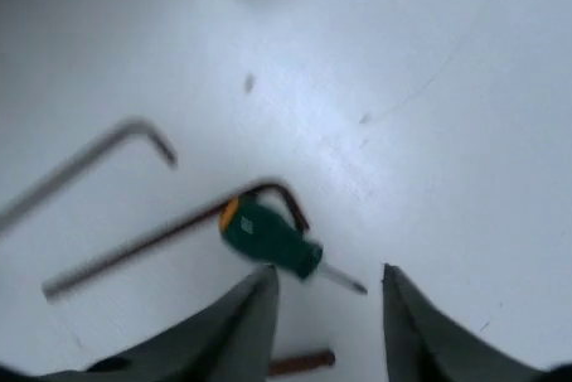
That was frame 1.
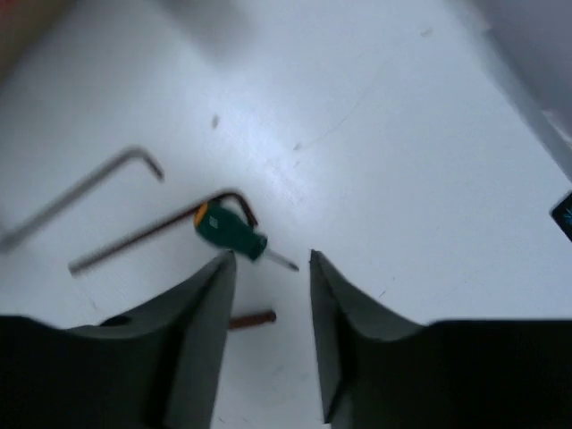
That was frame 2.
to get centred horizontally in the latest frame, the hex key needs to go right.
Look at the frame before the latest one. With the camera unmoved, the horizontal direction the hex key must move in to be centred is right.
